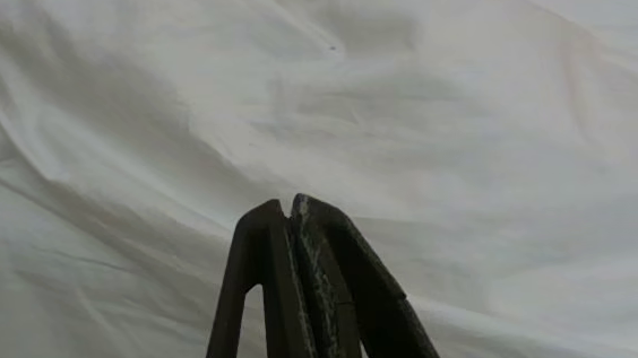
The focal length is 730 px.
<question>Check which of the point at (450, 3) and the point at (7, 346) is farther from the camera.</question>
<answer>point at (7, 346)</answer>
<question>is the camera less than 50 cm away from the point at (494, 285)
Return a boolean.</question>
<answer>True</answer>
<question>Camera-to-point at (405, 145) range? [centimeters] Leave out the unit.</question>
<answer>33.9</answer>
